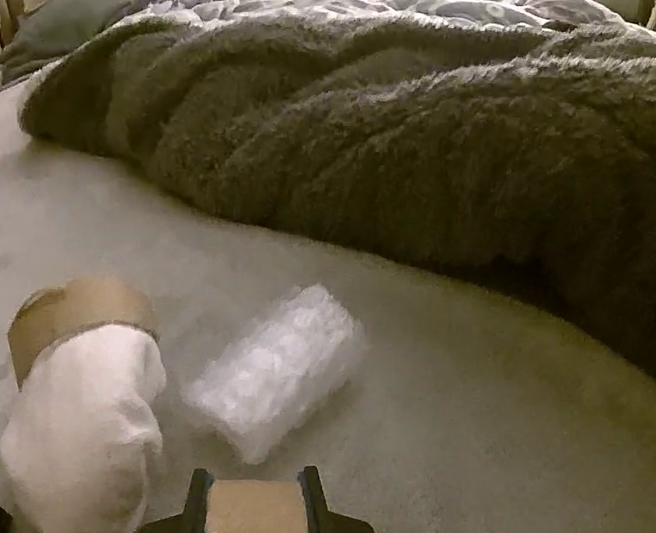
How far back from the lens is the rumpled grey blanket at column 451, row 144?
17.7cm.
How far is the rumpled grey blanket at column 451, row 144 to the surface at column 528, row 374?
8.9cm.
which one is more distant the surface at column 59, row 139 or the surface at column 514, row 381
The surface at column 59, row 139.
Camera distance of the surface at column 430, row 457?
13.9cm.
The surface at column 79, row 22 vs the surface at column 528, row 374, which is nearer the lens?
The surface at column 528, row 374.
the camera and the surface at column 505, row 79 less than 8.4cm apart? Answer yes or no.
No.
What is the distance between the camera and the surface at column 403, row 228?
20.2cm.
